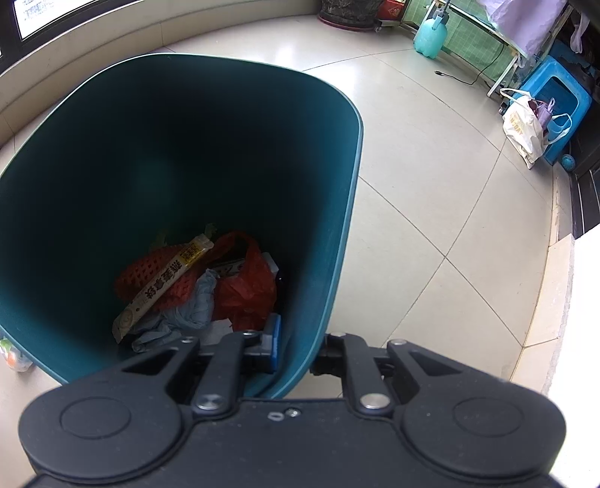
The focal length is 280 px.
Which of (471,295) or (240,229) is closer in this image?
(240,229)

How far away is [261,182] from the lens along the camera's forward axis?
0.814ft

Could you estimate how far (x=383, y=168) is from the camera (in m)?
0.52

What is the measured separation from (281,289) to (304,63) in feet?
2.25

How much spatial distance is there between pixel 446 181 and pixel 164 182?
558 millimetres

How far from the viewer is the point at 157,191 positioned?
0.24 meters

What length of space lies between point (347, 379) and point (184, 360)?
0.161ft

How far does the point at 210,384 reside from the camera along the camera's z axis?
0.207 ft

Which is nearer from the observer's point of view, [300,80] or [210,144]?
[300,80]

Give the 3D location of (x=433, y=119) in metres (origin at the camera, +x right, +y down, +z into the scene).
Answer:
(0.373, -0.392, 0.650)

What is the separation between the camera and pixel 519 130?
2.190ft

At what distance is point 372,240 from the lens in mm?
443

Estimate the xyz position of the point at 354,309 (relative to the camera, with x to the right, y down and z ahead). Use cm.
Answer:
(7.6, 7.4, 39.0)

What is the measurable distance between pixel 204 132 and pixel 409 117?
0.61 m

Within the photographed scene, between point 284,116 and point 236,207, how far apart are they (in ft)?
0.41

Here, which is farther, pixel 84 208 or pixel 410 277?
pixel 410 277

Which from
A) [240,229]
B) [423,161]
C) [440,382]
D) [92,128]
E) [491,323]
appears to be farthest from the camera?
[423,161]

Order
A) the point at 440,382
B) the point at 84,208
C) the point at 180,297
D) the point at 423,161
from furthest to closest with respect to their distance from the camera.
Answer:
1. the point at 423,161
2. the point at 180,297
3. the point at 84,208
4. the point at 440,382

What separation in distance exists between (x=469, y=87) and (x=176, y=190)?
123.7cm

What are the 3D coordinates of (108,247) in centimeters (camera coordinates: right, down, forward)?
(-18.5, -1.0, 22.0)

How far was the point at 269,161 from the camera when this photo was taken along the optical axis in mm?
226

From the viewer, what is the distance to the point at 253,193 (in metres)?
0.26

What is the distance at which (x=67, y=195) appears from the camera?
147 mm
